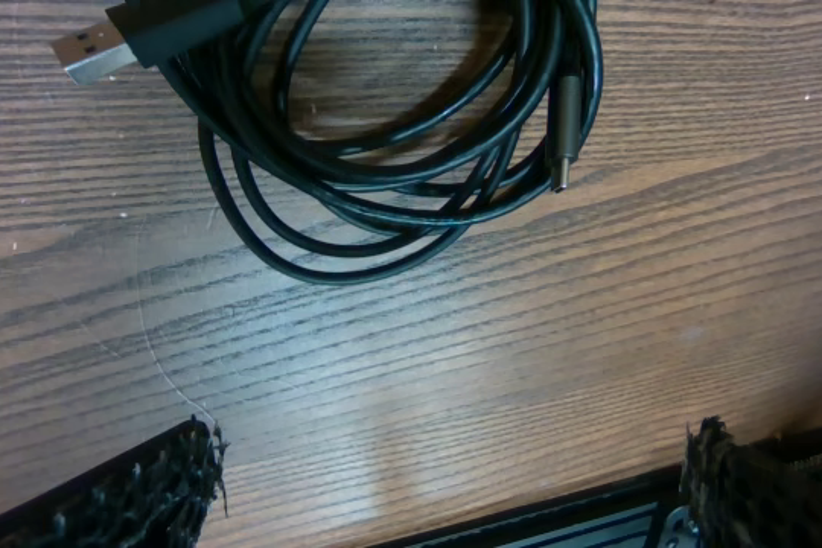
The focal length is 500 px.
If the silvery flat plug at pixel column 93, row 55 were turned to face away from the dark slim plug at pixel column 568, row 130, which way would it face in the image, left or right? left
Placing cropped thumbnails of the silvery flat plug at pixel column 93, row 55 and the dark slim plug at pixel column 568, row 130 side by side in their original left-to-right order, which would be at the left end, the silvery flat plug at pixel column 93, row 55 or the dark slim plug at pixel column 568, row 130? the silvery flat plug
